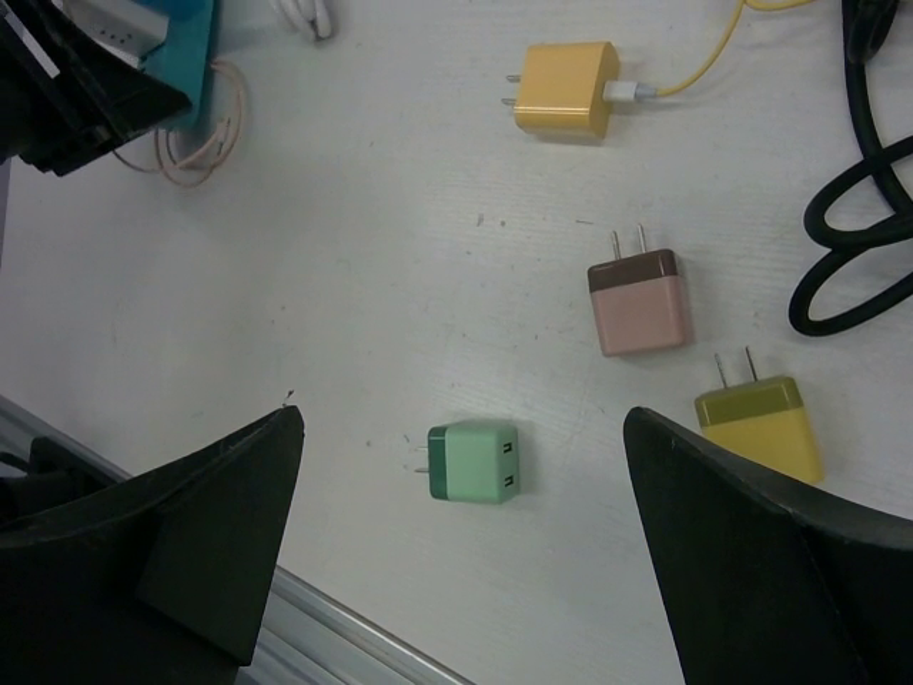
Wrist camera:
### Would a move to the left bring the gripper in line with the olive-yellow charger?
No.

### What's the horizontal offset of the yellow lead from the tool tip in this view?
10.8 cm to the right or so.

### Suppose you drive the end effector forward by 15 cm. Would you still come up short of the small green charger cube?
No.

